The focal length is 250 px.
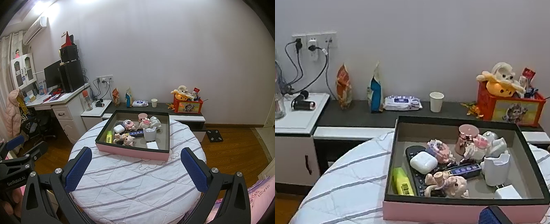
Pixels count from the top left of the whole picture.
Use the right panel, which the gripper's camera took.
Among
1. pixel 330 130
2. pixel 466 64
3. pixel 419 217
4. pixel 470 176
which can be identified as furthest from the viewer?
pixel 466 64

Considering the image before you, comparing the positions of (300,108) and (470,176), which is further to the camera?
(300,108)

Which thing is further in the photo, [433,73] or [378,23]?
[433,73]

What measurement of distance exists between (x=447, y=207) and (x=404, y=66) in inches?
42.00

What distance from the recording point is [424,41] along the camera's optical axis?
1.297 m

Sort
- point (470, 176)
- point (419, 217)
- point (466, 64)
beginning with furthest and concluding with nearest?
point (466, 64), point (470, 176), point (419, 217)

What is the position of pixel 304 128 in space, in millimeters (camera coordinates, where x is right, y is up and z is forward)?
(-494, -70, 1087)

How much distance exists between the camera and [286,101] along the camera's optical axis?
1271mm

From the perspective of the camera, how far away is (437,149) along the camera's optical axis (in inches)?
19.36

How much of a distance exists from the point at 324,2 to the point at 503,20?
934 mm

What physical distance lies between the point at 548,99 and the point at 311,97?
1452 millimetres

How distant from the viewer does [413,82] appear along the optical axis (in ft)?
4.599

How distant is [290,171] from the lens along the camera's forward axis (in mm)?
1187

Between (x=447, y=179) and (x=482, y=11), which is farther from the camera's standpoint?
(x=482, y=11)

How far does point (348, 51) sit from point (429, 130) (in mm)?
895

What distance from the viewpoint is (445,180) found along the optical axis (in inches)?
15.92

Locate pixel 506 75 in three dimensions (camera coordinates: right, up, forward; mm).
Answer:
(454, 176, 1157)

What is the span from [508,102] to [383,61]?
26.76 inches

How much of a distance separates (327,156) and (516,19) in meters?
1.221

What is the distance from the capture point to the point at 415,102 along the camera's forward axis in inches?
53.55

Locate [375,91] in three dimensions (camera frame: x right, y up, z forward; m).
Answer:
(-0.181, 0.103, 1.242)

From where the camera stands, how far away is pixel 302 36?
1226 millimetres

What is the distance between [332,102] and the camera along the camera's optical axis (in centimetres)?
136.6
